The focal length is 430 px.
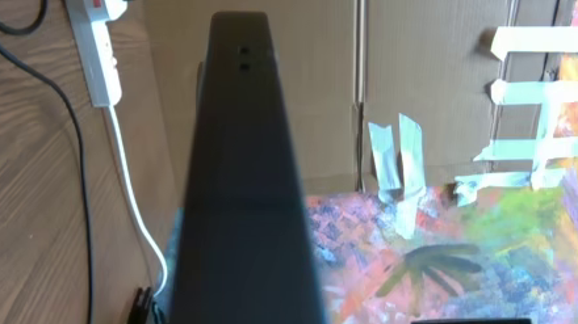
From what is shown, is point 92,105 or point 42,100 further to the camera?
point 92,105

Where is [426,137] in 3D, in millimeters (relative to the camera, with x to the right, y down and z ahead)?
(313, -56, 1035)

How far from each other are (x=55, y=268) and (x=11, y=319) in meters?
0.081

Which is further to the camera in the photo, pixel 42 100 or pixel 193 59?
pixel 193 59

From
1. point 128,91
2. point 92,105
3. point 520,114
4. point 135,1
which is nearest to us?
point 92,105

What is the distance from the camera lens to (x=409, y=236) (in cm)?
114.3

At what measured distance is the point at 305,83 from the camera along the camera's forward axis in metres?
0.953

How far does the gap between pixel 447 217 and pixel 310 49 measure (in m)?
0.558

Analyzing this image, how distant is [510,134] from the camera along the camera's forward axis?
105.9cm

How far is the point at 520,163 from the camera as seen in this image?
1092 millimetres

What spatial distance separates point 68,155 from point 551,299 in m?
1.355

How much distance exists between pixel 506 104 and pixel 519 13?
0.190m

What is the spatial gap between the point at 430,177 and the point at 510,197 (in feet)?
0.729

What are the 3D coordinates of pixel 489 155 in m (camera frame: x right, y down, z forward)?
(0.470, -0.013, 1.073)

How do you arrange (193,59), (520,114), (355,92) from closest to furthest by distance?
(193,59) → (355,92) → (520,114)

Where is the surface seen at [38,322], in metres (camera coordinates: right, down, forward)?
(-0.214, 0.137, 0.334)

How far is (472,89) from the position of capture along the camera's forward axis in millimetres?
1005

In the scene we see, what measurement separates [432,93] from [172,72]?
0.573 metres

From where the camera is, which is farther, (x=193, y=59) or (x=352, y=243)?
(x=352, y=243)

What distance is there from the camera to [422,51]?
3.147 ft

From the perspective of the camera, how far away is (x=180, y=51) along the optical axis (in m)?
0.899

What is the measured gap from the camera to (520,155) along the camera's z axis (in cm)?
108.4

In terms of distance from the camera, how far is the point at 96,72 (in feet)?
1.643
